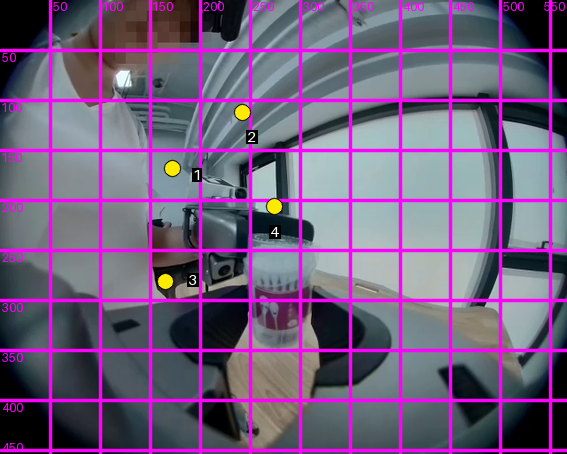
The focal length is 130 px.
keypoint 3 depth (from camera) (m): 1.76
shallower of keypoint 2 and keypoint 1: keypoint 2
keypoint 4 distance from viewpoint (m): 1.57
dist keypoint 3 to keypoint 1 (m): 2.05
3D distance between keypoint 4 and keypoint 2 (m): 1.04
